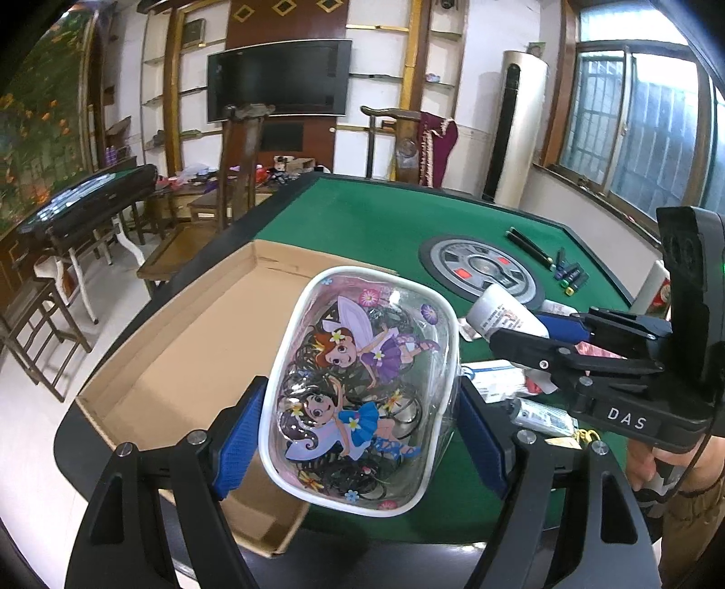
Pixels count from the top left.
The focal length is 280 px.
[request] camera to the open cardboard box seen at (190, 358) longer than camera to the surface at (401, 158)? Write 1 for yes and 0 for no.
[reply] 0
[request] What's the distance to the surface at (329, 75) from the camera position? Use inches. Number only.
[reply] 63.2
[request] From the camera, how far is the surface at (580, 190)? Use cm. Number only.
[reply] 127.0
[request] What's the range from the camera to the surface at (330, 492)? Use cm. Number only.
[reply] 8.4
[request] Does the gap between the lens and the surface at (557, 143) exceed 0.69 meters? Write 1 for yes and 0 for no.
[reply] 1
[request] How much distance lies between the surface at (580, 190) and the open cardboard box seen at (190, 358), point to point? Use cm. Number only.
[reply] 205.2
